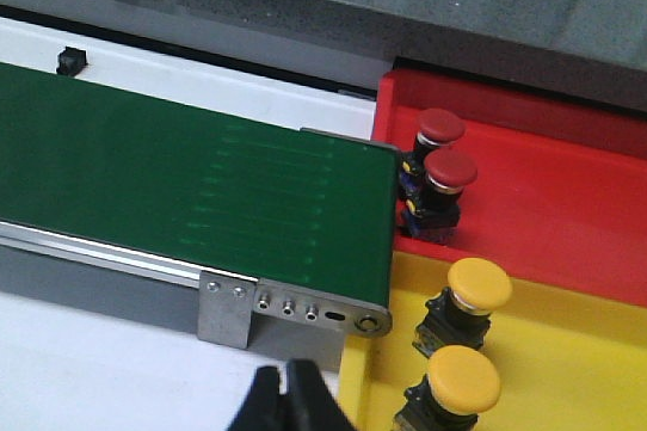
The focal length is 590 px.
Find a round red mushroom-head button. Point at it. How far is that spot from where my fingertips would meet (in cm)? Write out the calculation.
Where the fingertips would meet: pixel (297, 410), depth ≈ 11.7 cm
Round red mushroom-head button: pixel (442, 125), depth ≈ 44.9 cm
Forward = object depth − fingertip depth = 44.9 − 11.7 = 33.2 cm
Right of the fingertips ≈ 11.8 cm
Down from the fingertips ≈ -12.6 cm
Straight-line distance = √(forward² + right² + down²) = √(33.2² + 11.8² + (-12.6)²) = 37.4 cm
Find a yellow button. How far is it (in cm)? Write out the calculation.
Location: (466, 385)
Opposite edges: (429, 379), (499, 379)
Size in pixels = 499 − 429 = 70 px
Physical size ≈ 3.6 cm
Distance = focal length × physical size ÷ size in pixels = 590 × 3.6 ÷ 70 = 30.3 cm
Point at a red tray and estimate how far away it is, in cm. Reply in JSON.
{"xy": [568, 214], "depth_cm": 51.6}
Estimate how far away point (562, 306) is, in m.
0.418
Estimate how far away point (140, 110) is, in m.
0.428
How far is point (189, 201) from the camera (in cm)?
37.2
